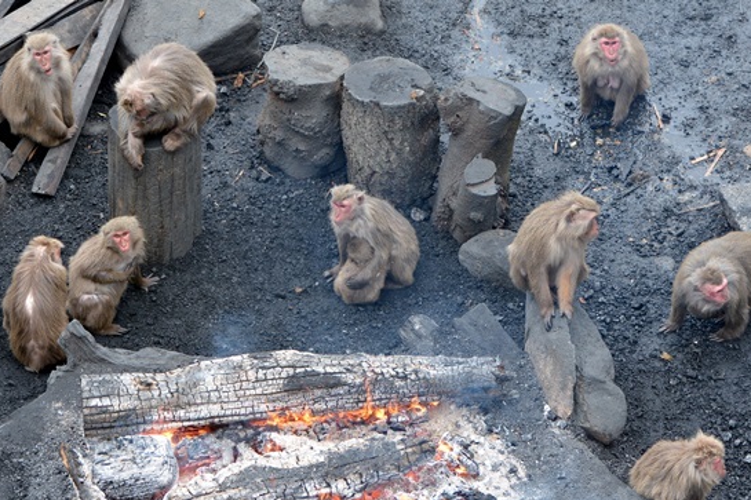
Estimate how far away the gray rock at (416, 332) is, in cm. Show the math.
Endpoints: (419, 314), (419, 354)
Physical size ≈ 31.0 cm
Apparent size = 354 − 314 = 40 px
Focal length ≈ 1120 px
Distance from the camera = focal length × physical size ÷ apparent size = 1120 × 31.0 ÷ 40 = 868.0 cm
